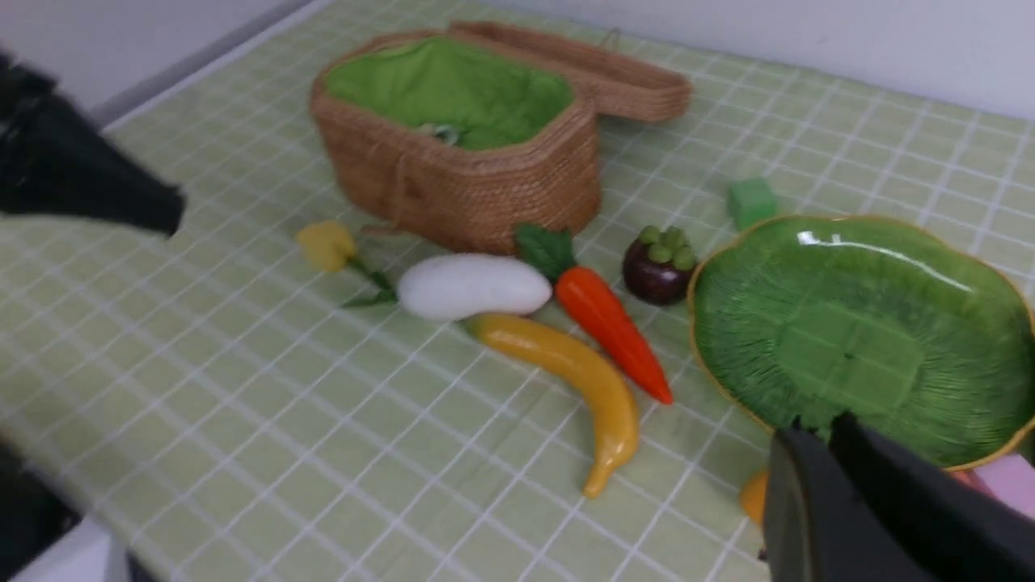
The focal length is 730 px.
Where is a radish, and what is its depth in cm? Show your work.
Pixel: (458, 285)
Endpoints: (396, 292), (546, 279)
Apparent span = √((546 − 396)² + (292 − 279)²) = 151 px
Real span ≈ 12.4 cm
Distance = focal length × real span ÷ apparent span = 730 × 12.4 ÷ 151 = 59.9 cm
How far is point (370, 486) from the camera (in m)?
0.536
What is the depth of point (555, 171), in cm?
61.5
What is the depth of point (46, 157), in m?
0.319
